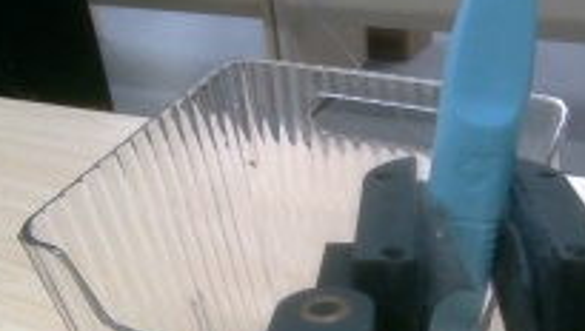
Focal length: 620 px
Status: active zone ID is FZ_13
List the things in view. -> A clear ribbed bin, a light blue plastic object, dark gripper jaws and a light wooden surface.
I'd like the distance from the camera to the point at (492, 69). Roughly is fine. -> About 8 centimeters from the camera.
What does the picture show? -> A dark gripper holds a light blue plastic object next to a clear ribbed bin on a light wooden surface.
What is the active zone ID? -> FZ_13
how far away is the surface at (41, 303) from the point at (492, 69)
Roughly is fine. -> Roughly 27 centimeters in a straight line.
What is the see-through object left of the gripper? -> It is a clear plastic bin with ribbed sides.
